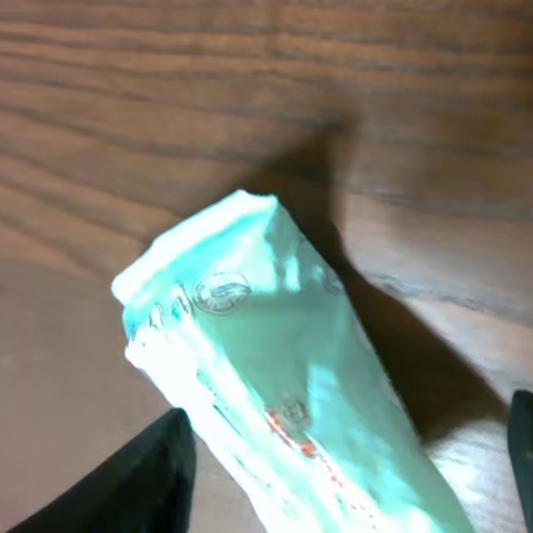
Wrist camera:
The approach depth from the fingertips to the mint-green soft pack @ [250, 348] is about 28 millimeters.
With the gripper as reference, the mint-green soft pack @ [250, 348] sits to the left.
